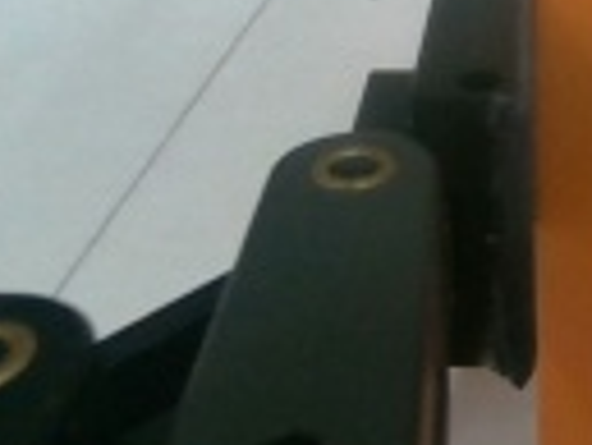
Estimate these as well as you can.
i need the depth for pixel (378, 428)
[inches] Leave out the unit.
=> 2.0
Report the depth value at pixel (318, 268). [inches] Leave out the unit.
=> 2.5
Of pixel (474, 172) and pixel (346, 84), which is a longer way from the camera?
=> pixel (346, 84)
